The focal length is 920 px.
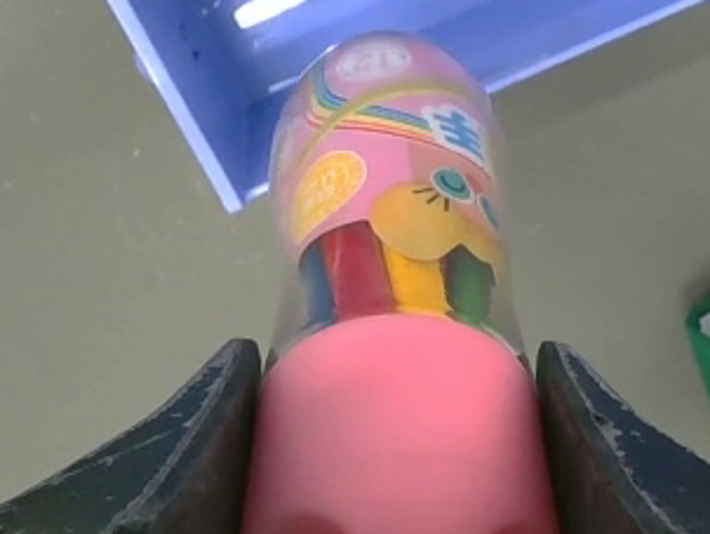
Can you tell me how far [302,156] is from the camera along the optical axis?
17.2 cm

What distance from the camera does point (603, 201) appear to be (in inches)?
13.42

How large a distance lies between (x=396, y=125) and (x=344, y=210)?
24 millimetres

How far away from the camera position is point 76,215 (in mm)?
332

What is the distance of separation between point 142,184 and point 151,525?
26.0cm

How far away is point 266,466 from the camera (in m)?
0.117

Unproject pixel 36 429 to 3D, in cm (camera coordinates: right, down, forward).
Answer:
(-12.3, 6.3, 36.9)

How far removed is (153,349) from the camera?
14.07 inches

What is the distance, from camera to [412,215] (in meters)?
0.147

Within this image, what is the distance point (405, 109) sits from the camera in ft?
0.559

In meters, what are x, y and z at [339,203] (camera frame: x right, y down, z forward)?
(-0.002, -0.011, 0.152)

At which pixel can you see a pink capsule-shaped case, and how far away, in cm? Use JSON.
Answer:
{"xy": [391, 445], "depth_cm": 11.1}

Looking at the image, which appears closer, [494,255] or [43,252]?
[494,255]

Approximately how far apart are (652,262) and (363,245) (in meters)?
0.240

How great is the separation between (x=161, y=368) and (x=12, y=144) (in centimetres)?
9.9

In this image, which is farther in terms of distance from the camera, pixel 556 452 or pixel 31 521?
pixel 556 452

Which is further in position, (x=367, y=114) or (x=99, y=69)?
(x=99, y=69)

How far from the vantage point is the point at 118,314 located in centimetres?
35.0
